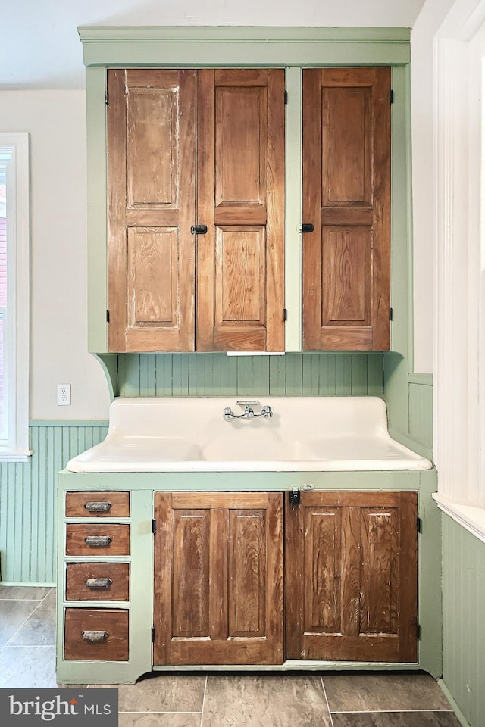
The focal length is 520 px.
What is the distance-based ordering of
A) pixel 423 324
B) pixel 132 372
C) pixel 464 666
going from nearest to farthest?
pixel 464 666
pixel 423 324
pixel 132 372

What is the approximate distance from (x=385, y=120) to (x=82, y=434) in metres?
2.05

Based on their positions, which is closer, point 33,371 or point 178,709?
point 178,709

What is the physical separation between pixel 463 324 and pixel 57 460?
2039mm

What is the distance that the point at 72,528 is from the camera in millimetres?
1913

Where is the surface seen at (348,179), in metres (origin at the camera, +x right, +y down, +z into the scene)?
(0.45, -0.78, 2.18)

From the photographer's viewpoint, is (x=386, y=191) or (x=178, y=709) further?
(x=386, y=191)

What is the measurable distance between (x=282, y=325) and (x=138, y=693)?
1494 mm

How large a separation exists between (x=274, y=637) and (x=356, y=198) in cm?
178

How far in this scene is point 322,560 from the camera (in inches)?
75.6

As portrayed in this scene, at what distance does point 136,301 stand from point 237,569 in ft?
3.81

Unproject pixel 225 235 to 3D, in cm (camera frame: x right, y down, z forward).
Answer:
(-7, -55, 220)

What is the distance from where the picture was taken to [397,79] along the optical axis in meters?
2.18

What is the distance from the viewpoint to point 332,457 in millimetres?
2270

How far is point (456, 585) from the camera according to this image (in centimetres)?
177

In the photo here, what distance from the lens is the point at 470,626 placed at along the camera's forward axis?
1656mm

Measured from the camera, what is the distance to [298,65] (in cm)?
216

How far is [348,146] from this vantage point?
218cm

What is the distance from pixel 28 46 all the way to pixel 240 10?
96 centimetres

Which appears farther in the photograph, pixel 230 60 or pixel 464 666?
pixel 230 60

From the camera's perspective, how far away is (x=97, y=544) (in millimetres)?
1903

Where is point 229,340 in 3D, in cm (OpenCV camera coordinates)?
(-6, -10, 221)

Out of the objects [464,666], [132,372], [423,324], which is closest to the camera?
[464,666]
